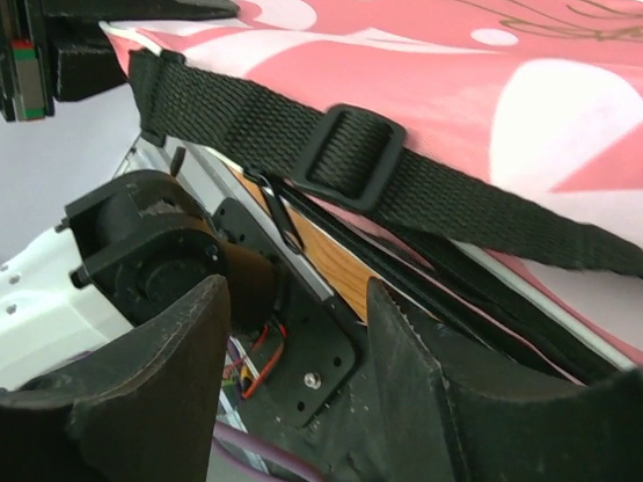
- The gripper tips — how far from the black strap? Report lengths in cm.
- 5.4 cm
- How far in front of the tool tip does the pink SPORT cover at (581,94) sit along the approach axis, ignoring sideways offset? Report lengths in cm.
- 1.5 cm
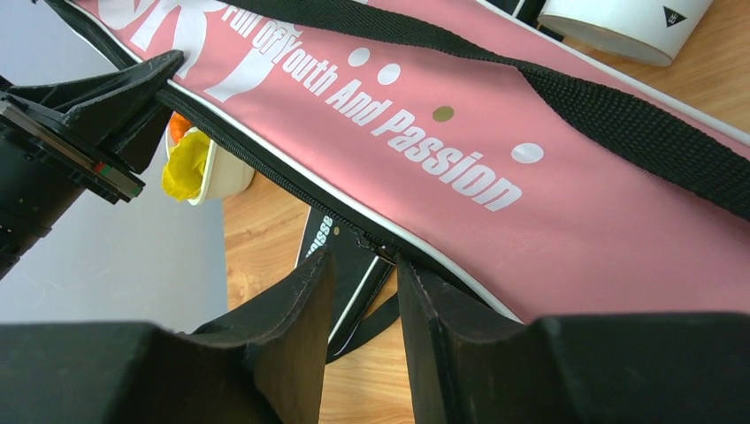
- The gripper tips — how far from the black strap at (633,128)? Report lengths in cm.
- 10.8 cm
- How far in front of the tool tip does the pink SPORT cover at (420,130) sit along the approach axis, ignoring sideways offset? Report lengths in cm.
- 4.9 cm
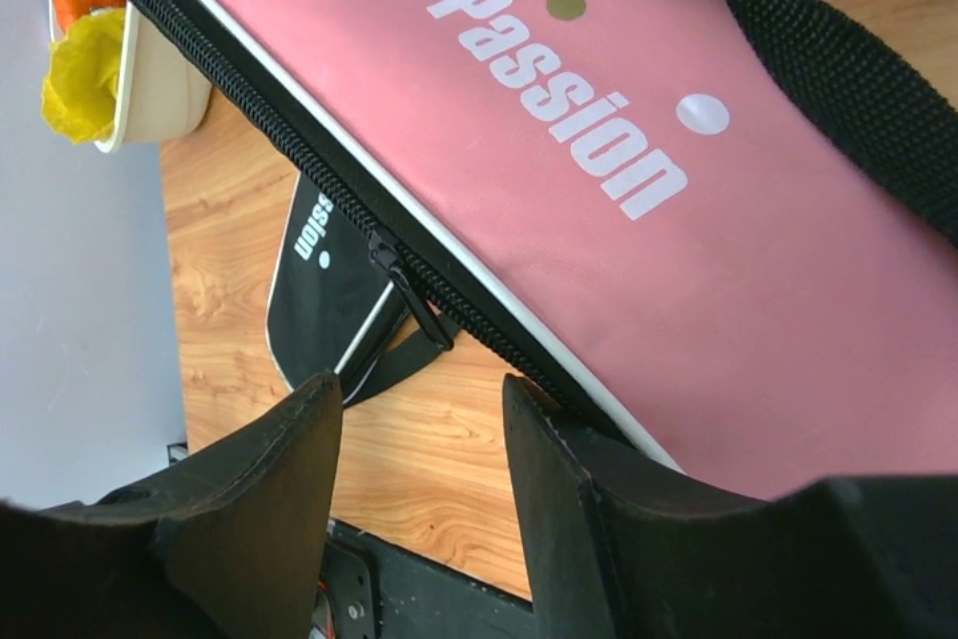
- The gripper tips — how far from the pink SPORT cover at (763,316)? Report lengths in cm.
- 8.5 cm
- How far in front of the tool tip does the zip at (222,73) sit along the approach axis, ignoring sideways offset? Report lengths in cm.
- 4.5 cm
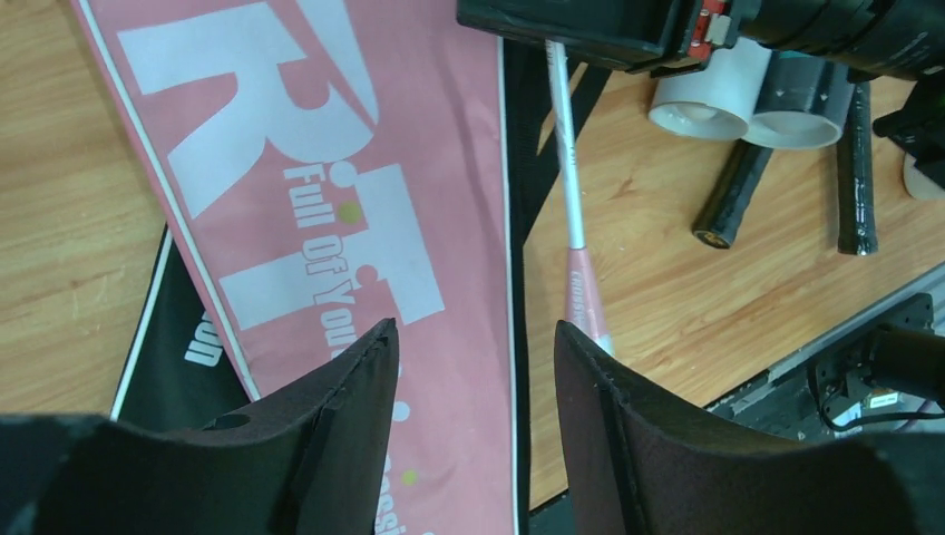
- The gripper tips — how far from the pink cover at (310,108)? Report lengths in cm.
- 15.3 cm
